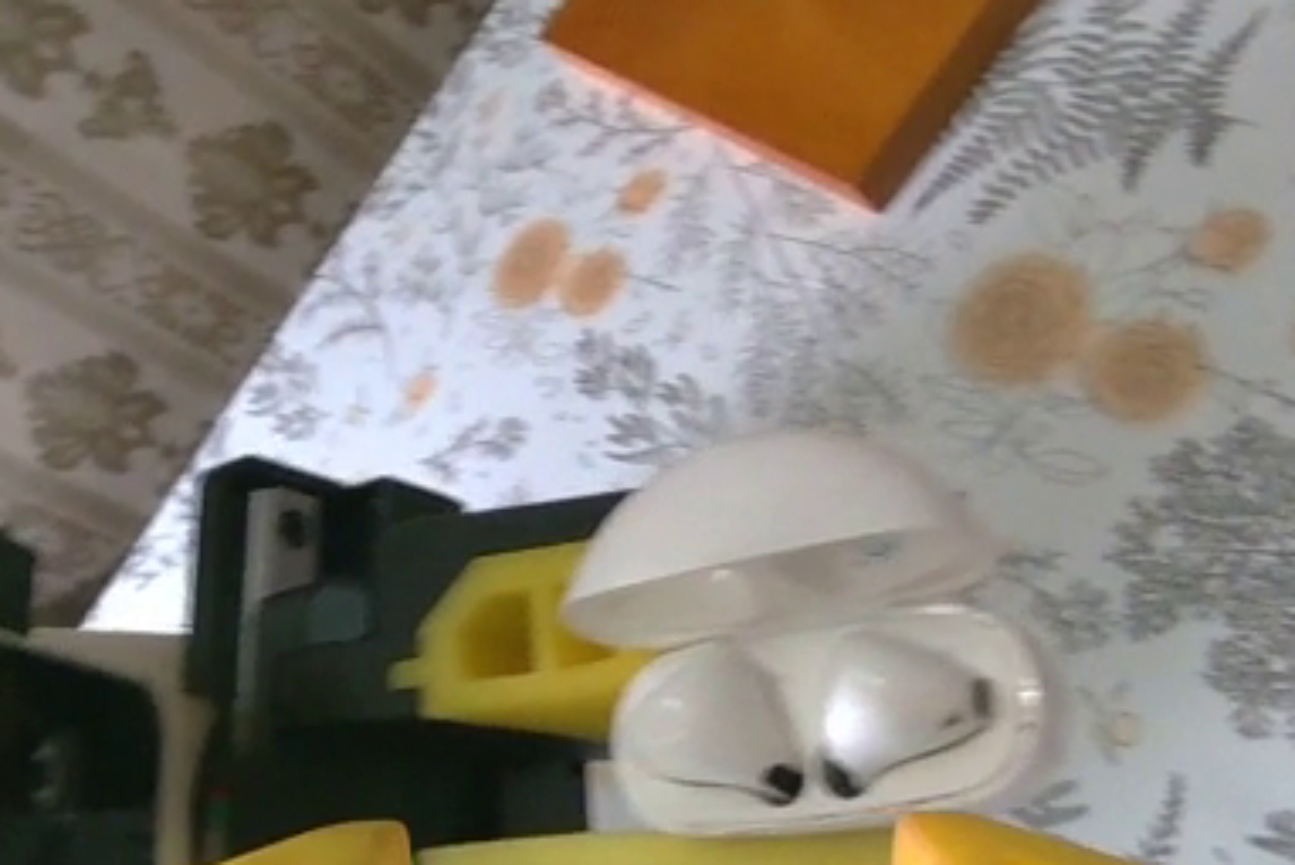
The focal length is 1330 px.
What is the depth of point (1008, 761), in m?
0.128
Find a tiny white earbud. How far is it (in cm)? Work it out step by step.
Location: (903, 703)
Edges: (871, 785), (932, 653)
Span in pixels = √((932 - 871)² + (785 - 653)²) = 145 px
Physical span ≈ 1.5 cm
Depth = focal length · physical span / span in pixels = 1330 · 1.5 / 145 = 13.8 cm
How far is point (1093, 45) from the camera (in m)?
0.390
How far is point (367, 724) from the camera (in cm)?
16.8
